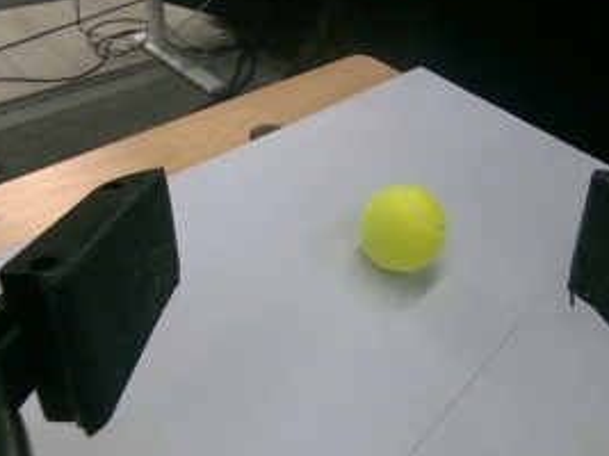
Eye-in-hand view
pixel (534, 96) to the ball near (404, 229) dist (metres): 1.0
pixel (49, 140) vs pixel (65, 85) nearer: pixel (49, 140)
